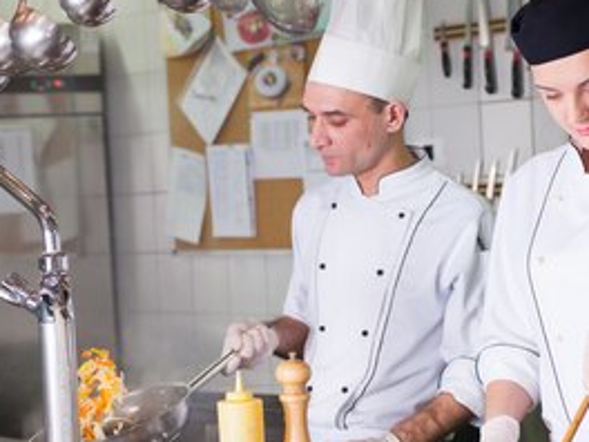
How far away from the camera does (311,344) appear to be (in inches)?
148

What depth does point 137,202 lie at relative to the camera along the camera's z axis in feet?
21.5

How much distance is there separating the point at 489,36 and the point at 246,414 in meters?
2.70

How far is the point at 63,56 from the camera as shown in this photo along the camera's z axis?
9.80 feet

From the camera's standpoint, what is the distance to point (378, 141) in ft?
11.7

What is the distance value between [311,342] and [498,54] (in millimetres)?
1657

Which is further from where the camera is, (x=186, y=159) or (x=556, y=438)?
(x=186, y=159)

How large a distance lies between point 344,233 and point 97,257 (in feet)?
9.89

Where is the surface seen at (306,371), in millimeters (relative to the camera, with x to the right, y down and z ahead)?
(19, 227, 2578)

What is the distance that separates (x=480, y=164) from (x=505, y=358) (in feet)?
7.08

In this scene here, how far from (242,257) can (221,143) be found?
1.35 ft

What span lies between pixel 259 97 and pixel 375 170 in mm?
2329

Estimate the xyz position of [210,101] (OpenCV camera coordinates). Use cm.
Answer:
(-30, -43, 616)

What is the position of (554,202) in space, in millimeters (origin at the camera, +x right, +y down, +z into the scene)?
(462, -34, 3007)

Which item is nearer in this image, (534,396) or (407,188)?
(534,396)

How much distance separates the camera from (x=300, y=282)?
3825 mm

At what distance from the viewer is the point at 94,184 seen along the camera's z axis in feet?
21.5

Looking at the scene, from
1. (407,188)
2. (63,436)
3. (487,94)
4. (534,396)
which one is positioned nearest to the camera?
(63,436)

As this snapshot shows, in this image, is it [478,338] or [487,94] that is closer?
[478,338]

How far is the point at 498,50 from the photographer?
16.7 ft

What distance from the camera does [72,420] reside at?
2526mm

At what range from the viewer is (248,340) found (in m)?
3.26

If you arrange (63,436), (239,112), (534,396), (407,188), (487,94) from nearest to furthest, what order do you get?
1. (63,436)
2. (534,396)
3. (407,188)
4. (487,94)
5. (239,112)
